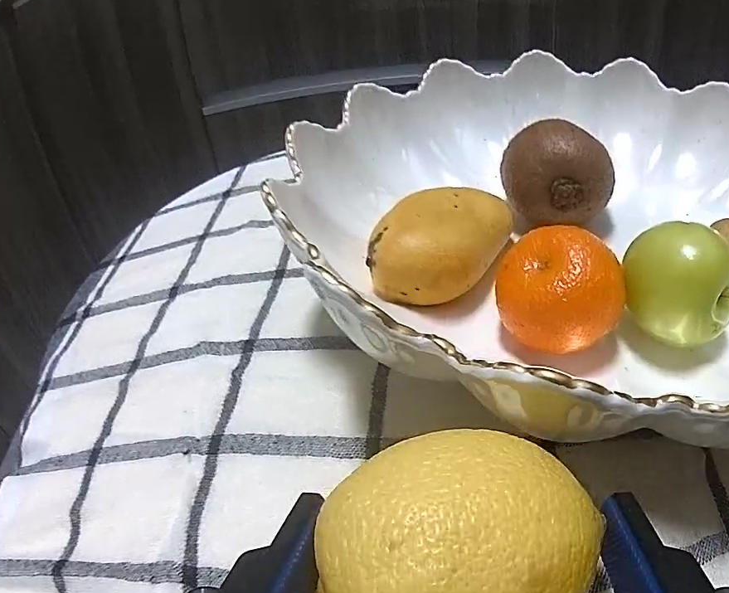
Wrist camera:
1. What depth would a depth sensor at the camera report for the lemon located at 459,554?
75 millimetres.
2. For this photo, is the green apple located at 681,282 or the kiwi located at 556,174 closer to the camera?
The green apple.
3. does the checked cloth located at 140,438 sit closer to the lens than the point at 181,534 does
No.
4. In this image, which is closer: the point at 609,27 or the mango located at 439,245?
The mango located at 439,245.
